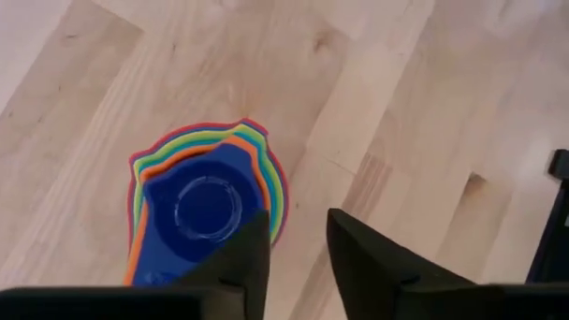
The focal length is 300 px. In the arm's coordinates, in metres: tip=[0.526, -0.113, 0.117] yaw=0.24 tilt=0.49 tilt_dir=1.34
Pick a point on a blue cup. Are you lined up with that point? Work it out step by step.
Blue cup: pixel (199, 205)
Spot straight below the gripper: (250, 211)
Error right in the picture ≈ -0.036 m
Error up in the picture ≈ 0.006 m
Picture right, in the arm's axes = (cos(yaw), sin(yaw)) = (cos(0.24), sin(0.24)) = (0.971, 0.238)
Picture up, in the arm's axes = (-sin(yaw), cos(yaw)) = (-0.238, 0.971)
Move = error right × picture right + error up × picture up = -0.036 × (0.971, 0.238) + 0.006 × (-0.238, 0.971) = (-0.036, -0.003) m
Goal = tip + move = (0.526, -0.113) + (-0.036, -0.003) = (0.490, -0.116) m
Length of the move = √((-0.036)² + (-0.003)²) = 0.036 m
Lined up (within 0.02 m)? 0.036 ≥ 0.02, so no
